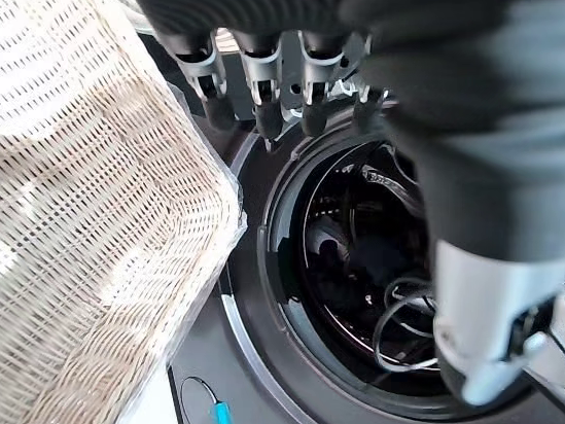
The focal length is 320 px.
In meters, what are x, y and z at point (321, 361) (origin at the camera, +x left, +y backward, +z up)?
(-0.055, -0.449, -0.210)

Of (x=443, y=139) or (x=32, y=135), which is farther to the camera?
(x=32, y=135)

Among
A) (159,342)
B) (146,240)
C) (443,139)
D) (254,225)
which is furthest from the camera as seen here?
(254,225)

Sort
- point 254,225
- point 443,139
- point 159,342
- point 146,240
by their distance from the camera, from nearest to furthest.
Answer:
point 443,139
point 159,342
point 146,240
point 254,225

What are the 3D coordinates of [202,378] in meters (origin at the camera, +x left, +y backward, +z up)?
(0.127, -0.501, -0.263)

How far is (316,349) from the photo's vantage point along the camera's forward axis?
0.46m

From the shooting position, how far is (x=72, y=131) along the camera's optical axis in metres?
0.29

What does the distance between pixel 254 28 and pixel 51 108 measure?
0.906 feet

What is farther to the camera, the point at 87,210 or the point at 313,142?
the point at 313,142

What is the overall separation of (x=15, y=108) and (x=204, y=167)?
15.3cm

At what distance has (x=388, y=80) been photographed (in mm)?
66

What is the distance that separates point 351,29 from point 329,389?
46.5 centimetres

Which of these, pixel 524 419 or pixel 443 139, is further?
pixel 524 419

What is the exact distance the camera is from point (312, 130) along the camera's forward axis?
0.19m

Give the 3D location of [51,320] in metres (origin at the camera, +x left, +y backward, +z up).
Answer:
(0.192, -0.262, -0.090)

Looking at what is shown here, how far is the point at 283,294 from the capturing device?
1.547 feet

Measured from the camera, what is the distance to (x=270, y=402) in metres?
0.46

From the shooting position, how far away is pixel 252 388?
1.539 ft

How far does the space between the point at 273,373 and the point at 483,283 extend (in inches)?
17.72

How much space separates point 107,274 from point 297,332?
27.3 centimetres

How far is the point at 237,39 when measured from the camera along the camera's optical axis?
0.360ft

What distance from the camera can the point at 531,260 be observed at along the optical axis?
0.213 ft

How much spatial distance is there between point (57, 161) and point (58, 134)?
24mm
